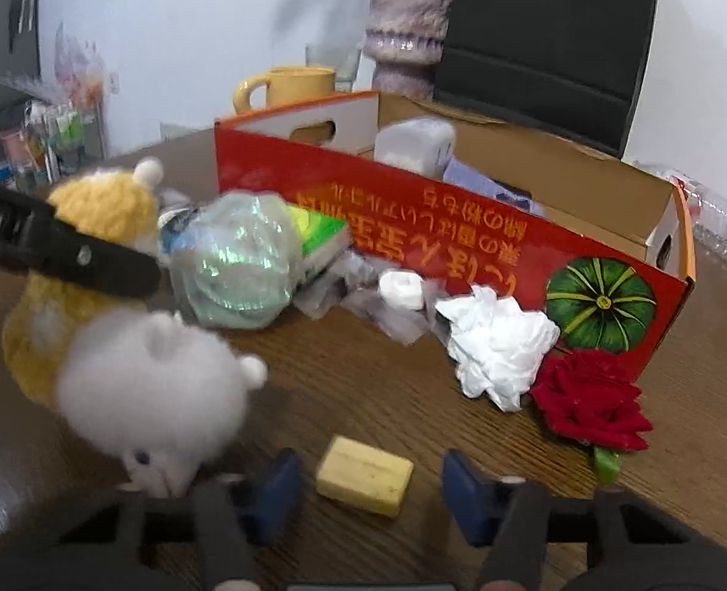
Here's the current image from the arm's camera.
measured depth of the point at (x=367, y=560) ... 14 cm
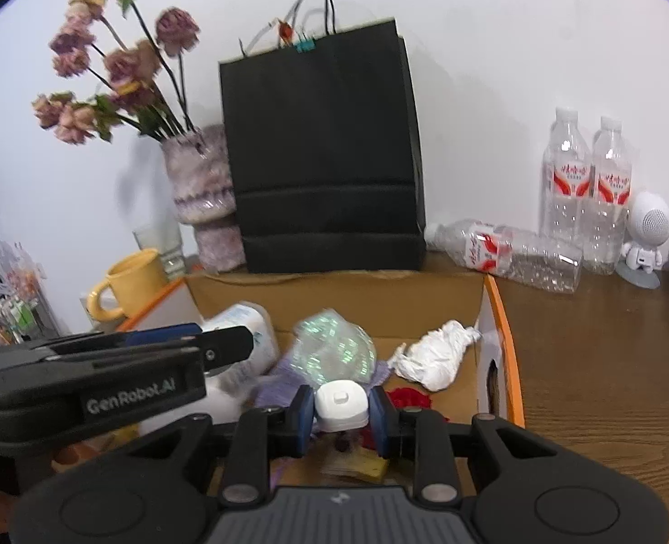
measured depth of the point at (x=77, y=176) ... 75 cm
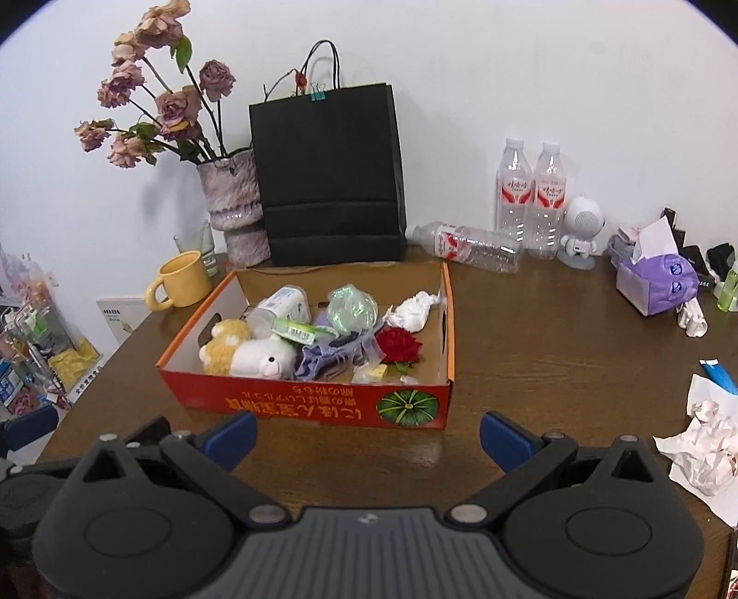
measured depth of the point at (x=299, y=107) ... 47 cm
